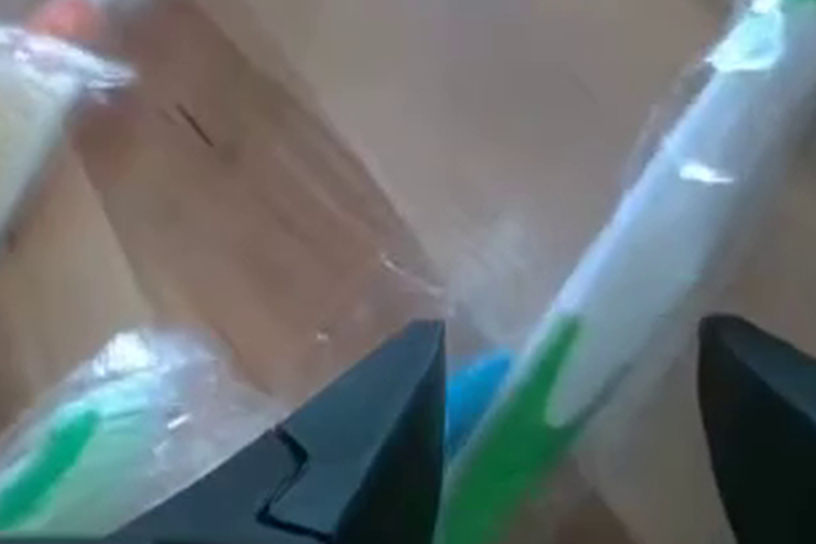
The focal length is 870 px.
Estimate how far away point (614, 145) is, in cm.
12.9
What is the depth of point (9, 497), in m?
0.12
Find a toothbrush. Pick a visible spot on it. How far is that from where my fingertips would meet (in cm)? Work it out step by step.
Where the fingertips would meet: pixel (587, 346), depth ~ 10.9 cm
Toothbrush: pixel (638, 270), depth ~ 10.6 cm
Forward = object depth - fingertip depth = 10.6 - 10.9 = -0.3 cm
Right of the fingertips ~ 0.6 cm
Down from the fingertips ~ -1.0 cm
Distance = sqrt(forward**2 + right**2 + down**2) = sqrt((-0.3)**2 + 0.6**2 + (-1.0)**2) = 1.2 cm
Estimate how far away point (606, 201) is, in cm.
12.6
